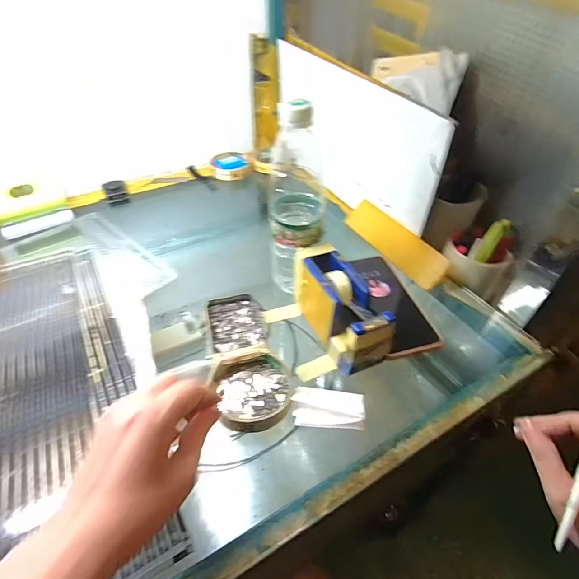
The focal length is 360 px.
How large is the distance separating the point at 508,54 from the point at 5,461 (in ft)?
2.335

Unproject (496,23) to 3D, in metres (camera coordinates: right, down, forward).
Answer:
(0.269, -0.346, 0.466)

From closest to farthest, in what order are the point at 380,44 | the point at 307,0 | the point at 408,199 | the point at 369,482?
the point at 369,482, the point at 408,199, the point at 380,44, the point at 307,0

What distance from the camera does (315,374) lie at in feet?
1.255

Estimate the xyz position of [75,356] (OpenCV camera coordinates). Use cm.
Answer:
(-23.7, 7.4, 39.8)

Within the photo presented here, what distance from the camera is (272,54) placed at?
0.678 m

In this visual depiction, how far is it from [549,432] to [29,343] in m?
0.535

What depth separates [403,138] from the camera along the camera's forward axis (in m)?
0.478

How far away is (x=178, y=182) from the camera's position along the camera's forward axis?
0.709m

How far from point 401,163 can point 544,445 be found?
367 millimetres

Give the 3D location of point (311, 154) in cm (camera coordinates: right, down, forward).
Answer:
(4.4, -26.6, 70.5)

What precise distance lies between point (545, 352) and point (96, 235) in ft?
2.110

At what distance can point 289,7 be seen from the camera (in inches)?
32.05

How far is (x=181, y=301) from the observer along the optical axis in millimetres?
725

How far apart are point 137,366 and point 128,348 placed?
0.028 metres

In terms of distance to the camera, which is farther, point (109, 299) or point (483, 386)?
point (109, 299)

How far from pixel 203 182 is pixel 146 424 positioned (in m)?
0.591

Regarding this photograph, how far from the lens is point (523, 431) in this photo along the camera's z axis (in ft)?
1.052

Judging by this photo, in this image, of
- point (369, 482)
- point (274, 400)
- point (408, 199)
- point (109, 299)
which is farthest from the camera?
point (408, 199)

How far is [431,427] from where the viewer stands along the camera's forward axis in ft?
1.161

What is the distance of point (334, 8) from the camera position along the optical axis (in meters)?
0.765

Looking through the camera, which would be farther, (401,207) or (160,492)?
(401,207)
